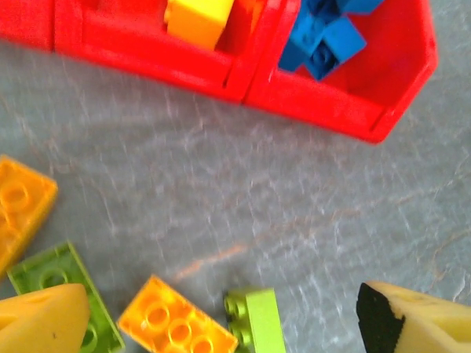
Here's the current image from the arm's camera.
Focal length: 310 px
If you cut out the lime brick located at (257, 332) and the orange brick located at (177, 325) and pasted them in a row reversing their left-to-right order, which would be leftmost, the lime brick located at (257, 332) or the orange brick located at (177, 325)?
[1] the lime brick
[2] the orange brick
1
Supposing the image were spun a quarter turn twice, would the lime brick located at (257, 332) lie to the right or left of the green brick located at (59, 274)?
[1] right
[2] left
2
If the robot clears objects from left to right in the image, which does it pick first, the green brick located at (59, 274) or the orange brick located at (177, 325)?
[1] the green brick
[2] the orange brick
1
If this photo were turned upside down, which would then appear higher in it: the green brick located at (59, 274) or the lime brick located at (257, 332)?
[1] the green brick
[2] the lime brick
2
